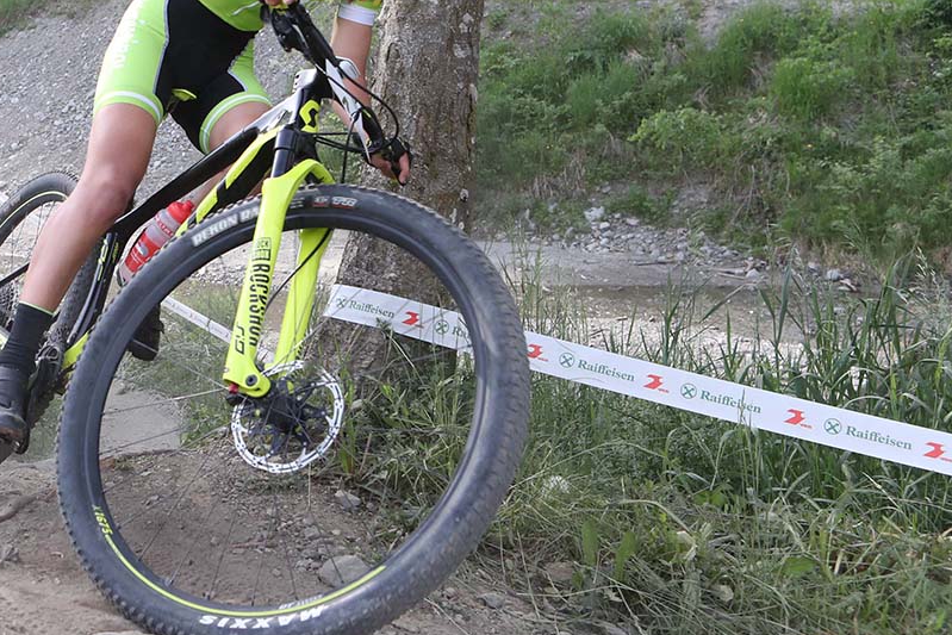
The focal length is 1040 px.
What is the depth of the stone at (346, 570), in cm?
283.8
